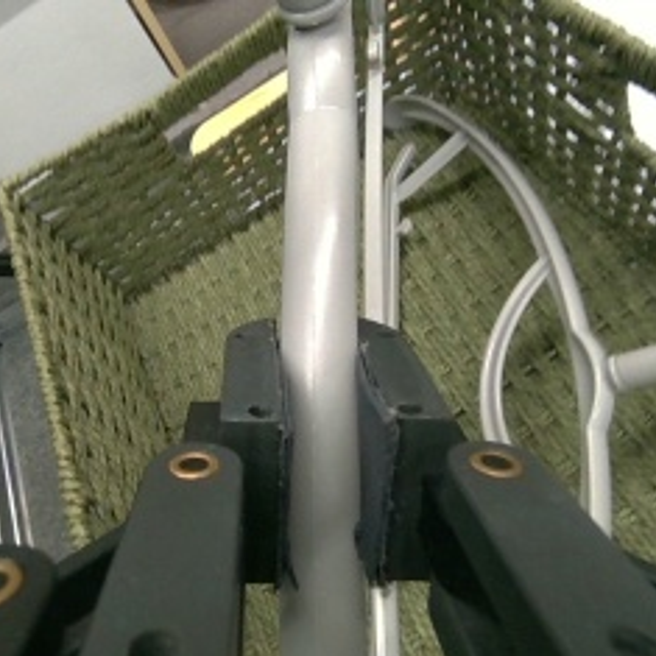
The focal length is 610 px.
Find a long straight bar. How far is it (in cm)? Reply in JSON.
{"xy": [325, 609], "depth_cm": 8.8}
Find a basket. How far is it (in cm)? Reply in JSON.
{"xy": [143, 224], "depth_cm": 37.0}
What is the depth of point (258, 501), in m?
0.083
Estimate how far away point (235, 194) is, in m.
0.382
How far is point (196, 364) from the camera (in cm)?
35.8
